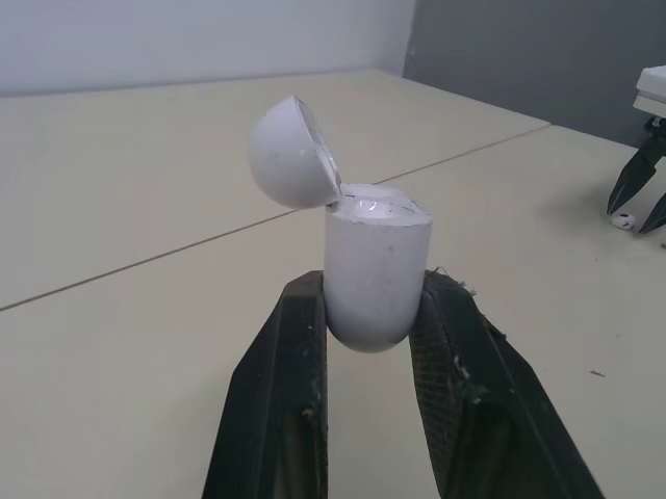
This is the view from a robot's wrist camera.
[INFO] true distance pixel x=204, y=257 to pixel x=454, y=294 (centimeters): 20.8
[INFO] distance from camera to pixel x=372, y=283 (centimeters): 7.5
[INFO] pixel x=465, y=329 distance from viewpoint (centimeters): 6.8
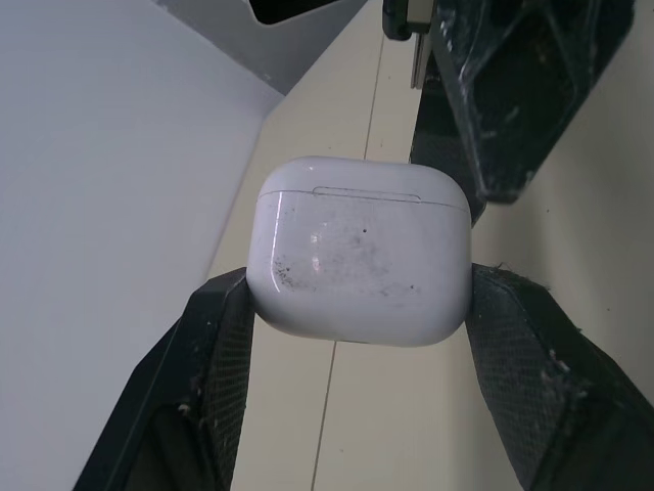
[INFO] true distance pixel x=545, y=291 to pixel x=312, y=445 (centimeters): 24.3
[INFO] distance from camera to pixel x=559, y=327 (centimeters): 6.5
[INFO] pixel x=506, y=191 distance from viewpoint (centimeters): 6.2
